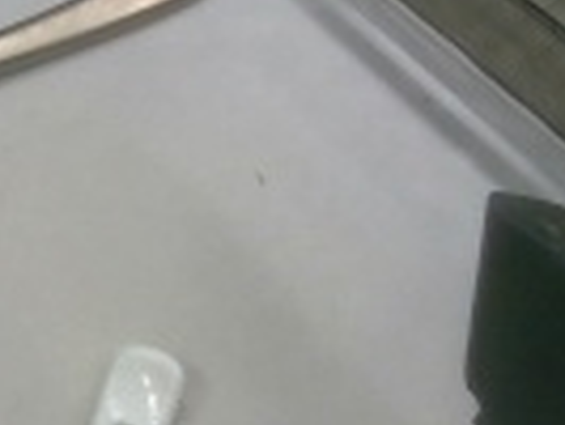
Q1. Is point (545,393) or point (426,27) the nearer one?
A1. point (545,393)

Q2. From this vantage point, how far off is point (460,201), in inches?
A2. 9.6 inches

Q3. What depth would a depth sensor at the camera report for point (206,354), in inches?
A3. 8.5 inches

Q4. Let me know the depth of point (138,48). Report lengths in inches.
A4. 10.2 inches

